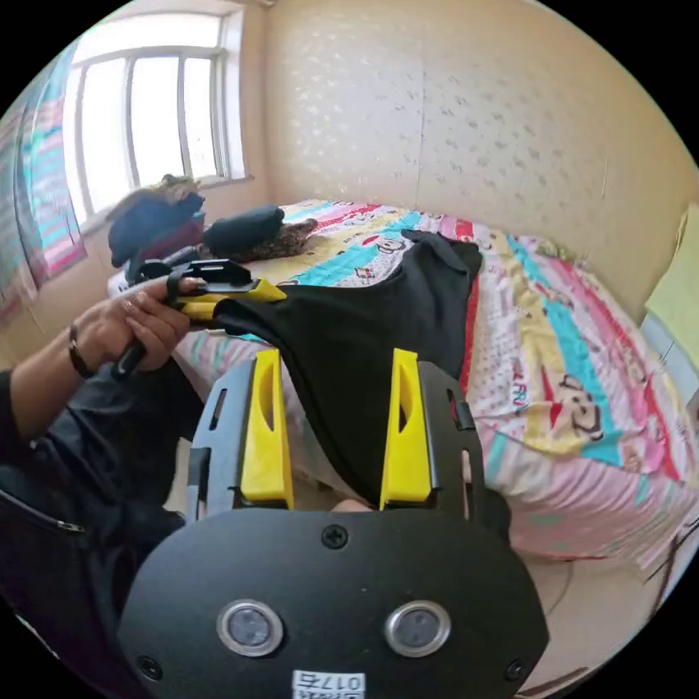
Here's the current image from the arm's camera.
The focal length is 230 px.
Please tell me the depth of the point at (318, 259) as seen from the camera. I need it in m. Approx. 0.748 m
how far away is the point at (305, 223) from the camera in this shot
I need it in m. Approx. 0.844 m
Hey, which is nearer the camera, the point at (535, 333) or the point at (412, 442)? The point at (412, 442)
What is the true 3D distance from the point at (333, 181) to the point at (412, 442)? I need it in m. Approx. 2.324 m
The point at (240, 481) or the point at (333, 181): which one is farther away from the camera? The point at (333, 181)
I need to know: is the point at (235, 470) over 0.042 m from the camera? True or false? True
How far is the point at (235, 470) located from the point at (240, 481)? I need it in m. Approx. 0.004 m
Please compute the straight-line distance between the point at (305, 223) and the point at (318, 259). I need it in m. Approx. 0.238 m
